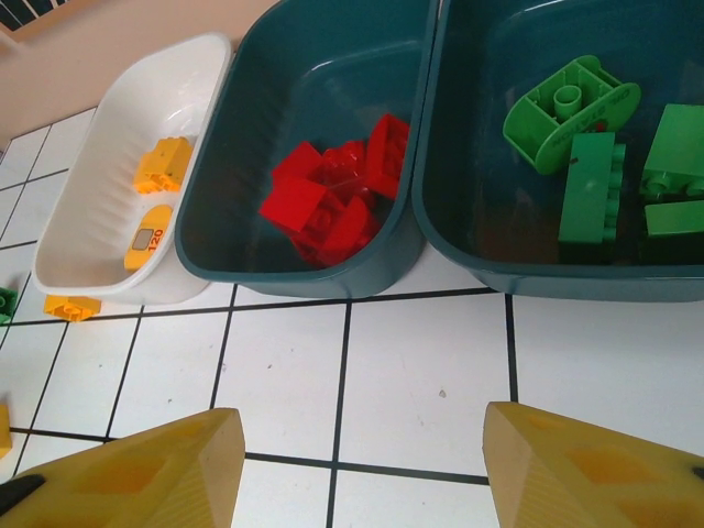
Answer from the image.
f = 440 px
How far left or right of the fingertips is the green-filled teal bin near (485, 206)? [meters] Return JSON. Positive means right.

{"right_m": 0.079}

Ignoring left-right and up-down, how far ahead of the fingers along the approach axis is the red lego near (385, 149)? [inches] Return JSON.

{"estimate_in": 8.4}

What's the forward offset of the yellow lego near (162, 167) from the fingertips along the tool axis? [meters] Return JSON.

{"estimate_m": 0.313}

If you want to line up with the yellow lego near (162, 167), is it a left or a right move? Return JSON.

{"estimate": "left"}

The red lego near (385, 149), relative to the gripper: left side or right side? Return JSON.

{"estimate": "right"}

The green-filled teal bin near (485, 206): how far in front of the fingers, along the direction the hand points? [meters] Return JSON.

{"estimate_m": 0.187}

